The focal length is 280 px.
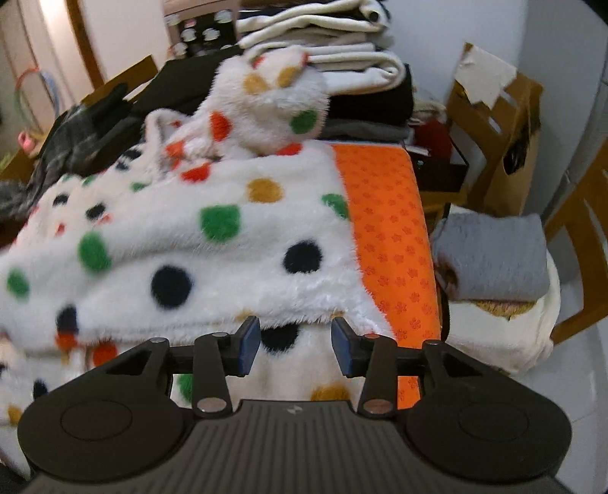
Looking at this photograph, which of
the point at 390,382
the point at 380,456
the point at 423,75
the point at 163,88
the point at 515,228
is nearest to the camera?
the point at 380,456

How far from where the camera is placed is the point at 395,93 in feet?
1.157

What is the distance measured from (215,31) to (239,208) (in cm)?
78.4

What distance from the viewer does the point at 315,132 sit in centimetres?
32.9

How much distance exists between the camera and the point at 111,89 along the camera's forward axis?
2.278 ft

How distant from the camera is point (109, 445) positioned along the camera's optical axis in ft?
0.116

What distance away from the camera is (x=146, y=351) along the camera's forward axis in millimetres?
76

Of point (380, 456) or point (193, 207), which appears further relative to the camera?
point (193, 207)

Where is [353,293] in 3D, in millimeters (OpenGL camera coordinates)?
(48, -32, -224)

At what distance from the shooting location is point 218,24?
2.077ft

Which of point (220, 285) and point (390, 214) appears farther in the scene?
point (390, 214)

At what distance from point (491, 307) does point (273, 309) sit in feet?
1.997

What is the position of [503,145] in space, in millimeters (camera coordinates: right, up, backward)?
(620, 319, -618)

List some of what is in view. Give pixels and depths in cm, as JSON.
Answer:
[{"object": "orange mat", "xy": [383, 236], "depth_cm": 31.0}]

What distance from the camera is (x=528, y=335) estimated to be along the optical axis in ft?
1.658

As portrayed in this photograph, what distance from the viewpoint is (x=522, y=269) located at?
500 mm

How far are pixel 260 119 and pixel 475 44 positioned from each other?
1018mm

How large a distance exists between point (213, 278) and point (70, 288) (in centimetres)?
15.5
